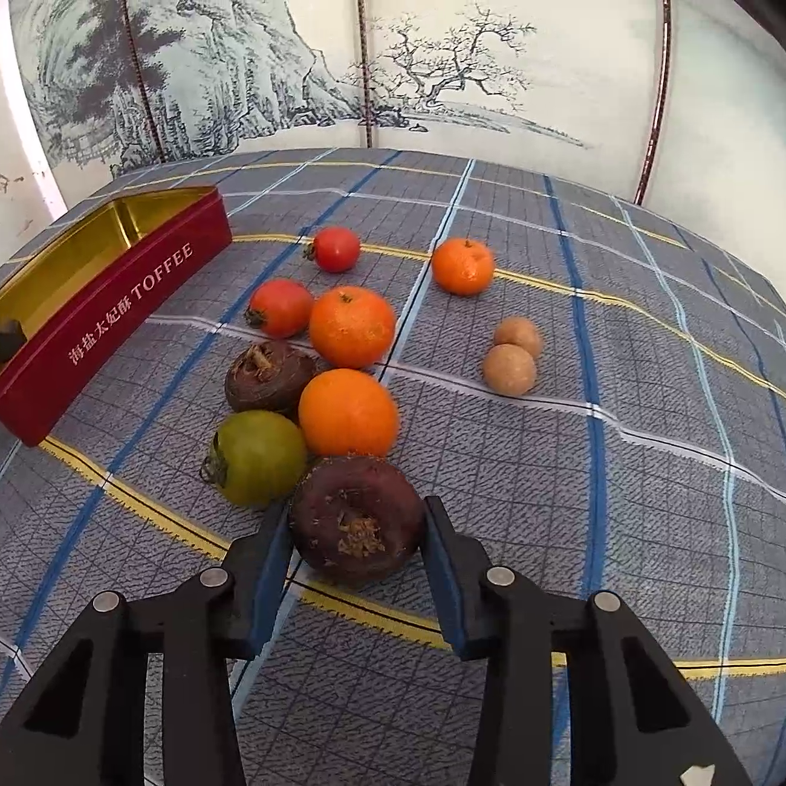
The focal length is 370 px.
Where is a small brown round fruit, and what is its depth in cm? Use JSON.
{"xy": [355, 514], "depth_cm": 10.2}
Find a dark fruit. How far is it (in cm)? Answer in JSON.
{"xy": [268, 375], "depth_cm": 15.0}
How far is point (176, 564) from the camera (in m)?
0.13
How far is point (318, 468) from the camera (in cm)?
10.9
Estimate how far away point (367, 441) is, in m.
0.13
